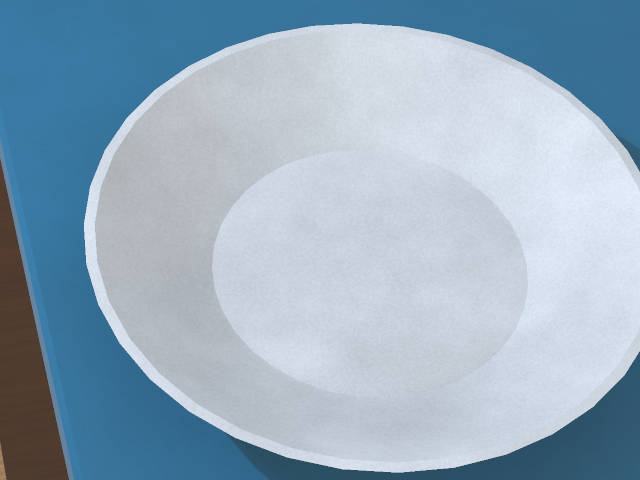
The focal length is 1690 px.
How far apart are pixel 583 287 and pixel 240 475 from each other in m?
0.112

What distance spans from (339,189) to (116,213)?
0.233 ft

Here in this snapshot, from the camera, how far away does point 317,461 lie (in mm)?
424

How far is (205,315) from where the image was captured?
18.56 inches

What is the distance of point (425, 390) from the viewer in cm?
46.3

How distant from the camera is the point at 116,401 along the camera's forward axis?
460 mm

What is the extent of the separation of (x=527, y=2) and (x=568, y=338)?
0.150m

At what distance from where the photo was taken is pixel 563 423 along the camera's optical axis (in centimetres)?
43.5

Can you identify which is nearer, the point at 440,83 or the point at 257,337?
the point at 257,337

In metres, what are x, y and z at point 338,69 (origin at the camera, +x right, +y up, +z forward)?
(0.006, 0.053, 0.522)

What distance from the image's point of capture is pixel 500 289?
1.597 ft

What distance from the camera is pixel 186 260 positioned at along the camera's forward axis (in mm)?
483

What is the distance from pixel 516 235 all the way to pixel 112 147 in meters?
0.121

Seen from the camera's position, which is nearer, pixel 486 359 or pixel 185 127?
pixel 486 359

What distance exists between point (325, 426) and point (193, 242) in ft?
0.251

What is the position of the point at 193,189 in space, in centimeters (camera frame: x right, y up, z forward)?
(-3.7, 1.5, 49.7)

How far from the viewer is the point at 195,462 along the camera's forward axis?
0.449 m

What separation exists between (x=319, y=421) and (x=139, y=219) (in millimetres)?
82

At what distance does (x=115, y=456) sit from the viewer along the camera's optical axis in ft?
1.473

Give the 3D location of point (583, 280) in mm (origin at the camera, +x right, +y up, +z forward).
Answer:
(75, -12, 481)

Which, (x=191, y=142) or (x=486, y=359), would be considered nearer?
(x=486, y=359)
